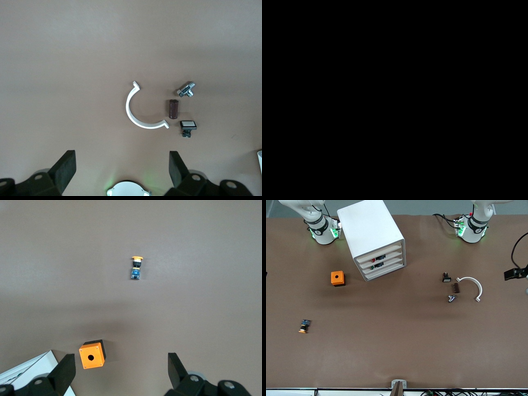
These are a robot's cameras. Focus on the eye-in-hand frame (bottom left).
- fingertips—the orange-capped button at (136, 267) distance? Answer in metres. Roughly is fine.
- Roughly 0.42 metres.
